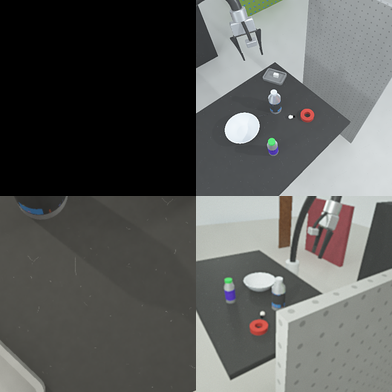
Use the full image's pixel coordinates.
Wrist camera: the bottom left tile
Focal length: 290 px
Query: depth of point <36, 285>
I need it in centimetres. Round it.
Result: about 32 centimetres
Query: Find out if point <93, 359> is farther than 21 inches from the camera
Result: nope
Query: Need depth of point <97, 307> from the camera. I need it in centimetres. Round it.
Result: about 32 centimetres
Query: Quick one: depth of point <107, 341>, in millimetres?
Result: about 319 millimetres
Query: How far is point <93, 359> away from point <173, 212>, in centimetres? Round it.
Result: about 18 centimetres
